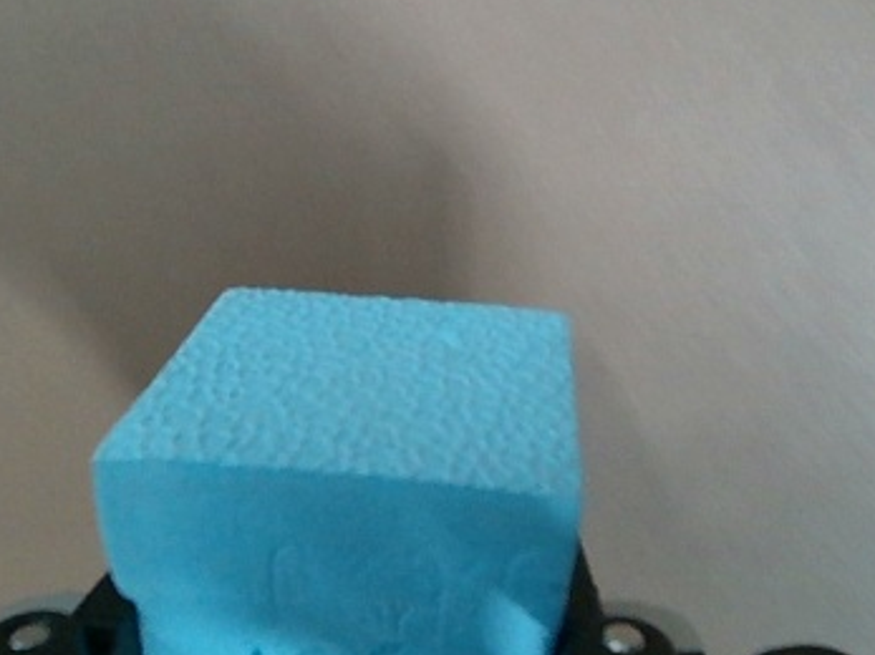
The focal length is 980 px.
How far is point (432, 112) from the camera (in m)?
0.20
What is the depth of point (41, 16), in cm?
19.8
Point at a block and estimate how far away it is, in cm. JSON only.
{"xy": [336, 489], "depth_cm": 11.6}
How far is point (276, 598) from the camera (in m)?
0.12
